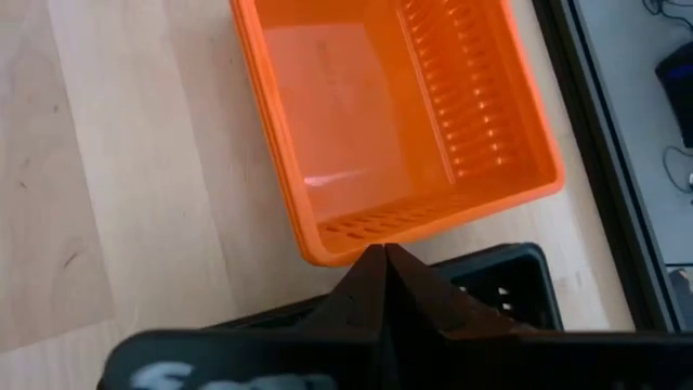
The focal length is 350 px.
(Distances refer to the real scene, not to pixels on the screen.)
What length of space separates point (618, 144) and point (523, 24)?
107 mm

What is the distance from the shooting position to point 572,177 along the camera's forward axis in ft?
0.794

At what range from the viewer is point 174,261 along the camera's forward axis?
0.499ft

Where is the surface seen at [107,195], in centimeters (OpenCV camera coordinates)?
(-10.2, -0.1, 14.8)

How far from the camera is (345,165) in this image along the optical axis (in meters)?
0.184

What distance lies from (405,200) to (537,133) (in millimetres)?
69

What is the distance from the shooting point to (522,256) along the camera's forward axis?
13.3 centimetres

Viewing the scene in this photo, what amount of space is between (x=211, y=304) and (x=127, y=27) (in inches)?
5.24

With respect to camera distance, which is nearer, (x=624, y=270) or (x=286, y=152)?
(x=286, y=152)

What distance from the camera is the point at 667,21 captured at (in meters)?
1.871

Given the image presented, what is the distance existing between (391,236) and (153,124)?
0.120 m

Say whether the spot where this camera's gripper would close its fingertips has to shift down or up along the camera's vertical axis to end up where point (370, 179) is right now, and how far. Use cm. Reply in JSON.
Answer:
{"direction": "up", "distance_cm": 2.8}

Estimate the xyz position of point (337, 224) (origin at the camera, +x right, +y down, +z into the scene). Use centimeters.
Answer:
(-0.5, 1.3, 16.4)

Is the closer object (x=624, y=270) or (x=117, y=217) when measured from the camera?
(x=117, y=217)

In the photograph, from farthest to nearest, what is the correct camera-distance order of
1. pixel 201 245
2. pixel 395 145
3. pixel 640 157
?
pixel 640 157
pixel 395 145
pixel 201 245

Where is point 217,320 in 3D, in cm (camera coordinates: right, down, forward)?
(-5.8, 5.4, 15.4)

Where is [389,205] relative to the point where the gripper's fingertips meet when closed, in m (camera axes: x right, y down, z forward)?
(0.010, -0.014, 0.073)

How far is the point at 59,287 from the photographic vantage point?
137mm

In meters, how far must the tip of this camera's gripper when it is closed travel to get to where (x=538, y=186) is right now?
0.073

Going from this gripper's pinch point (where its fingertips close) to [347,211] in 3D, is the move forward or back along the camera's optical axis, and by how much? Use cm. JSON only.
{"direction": "forward", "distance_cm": 6.9}

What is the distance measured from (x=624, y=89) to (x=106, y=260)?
2139mm

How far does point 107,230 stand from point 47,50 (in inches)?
3.22

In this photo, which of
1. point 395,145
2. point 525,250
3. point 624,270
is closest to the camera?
point 525,250

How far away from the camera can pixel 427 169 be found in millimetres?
192

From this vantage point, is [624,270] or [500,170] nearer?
[500,170]

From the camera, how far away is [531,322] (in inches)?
5.41

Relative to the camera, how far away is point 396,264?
0.088 metres
